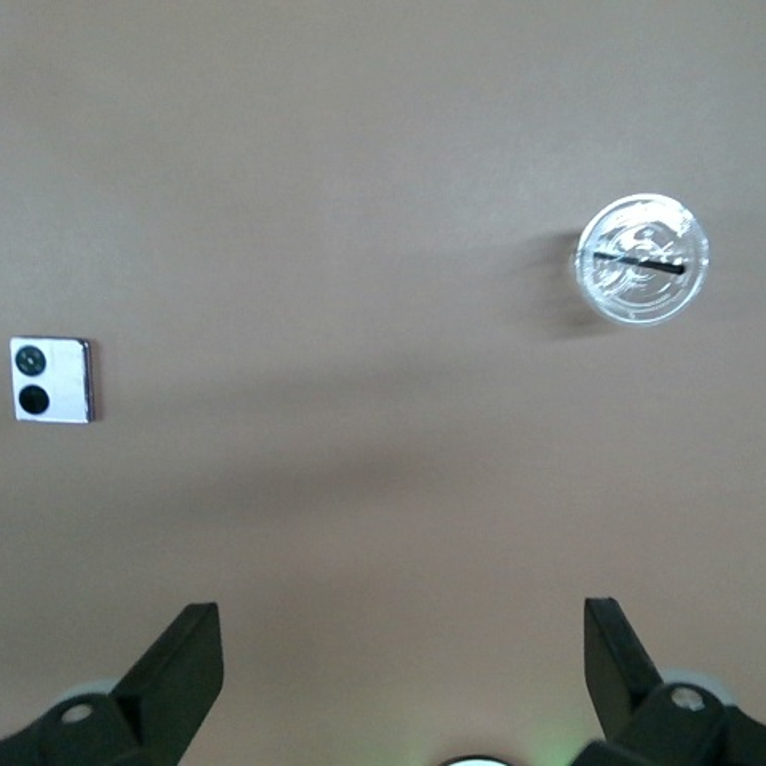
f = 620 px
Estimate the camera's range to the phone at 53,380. It's about 61.7 centimeters away.
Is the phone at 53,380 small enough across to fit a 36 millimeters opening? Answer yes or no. no
